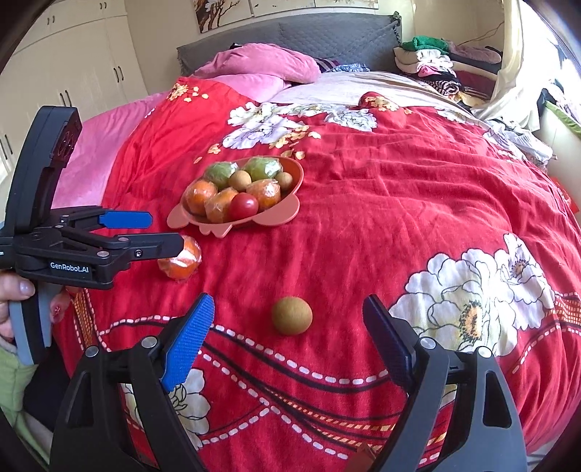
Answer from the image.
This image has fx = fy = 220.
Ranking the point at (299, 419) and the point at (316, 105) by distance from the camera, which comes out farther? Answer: the point at (316, 105)
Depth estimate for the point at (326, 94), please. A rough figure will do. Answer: roughly 26 in
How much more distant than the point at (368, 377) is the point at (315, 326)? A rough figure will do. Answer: roughly 1 in
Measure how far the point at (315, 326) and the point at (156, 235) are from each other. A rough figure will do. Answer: roughly 5 in
